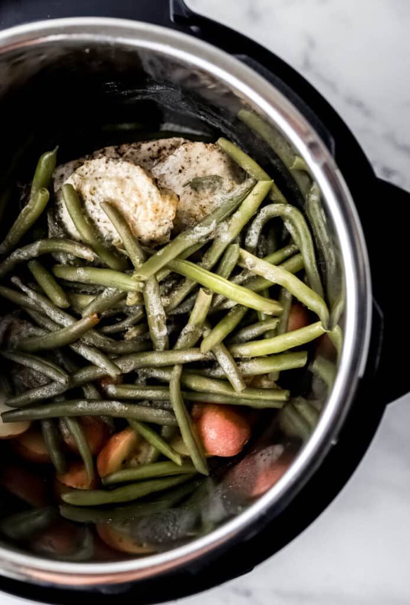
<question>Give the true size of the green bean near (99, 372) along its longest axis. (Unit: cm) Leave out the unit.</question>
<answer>10.0</answer>
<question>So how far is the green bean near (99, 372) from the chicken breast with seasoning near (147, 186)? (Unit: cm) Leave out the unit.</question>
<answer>9.2</answer>
